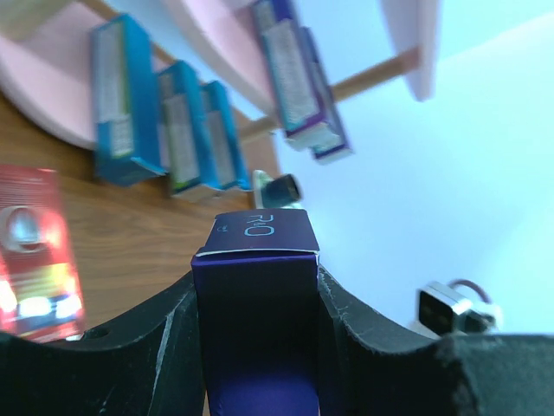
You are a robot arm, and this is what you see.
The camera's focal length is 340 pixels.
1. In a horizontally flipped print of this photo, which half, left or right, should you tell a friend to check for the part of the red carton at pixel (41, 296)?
right
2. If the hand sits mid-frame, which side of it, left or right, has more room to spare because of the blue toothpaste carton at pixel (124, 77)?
right
